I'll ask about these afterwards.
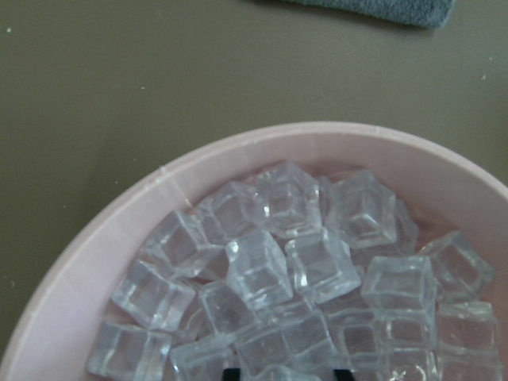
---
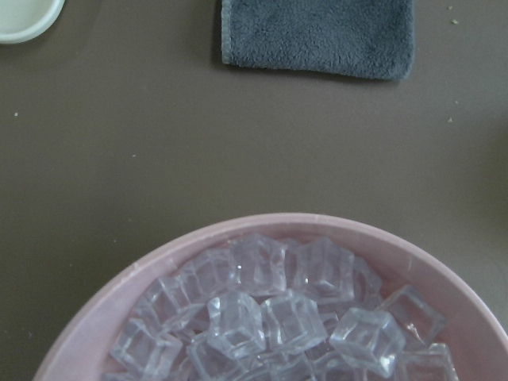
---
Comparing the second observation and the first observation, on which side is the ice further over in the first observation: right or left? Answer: left
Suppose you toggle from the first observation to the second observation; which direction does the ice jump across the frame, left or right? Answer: right
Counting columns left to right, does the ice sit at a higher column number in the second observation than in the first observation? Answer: yes
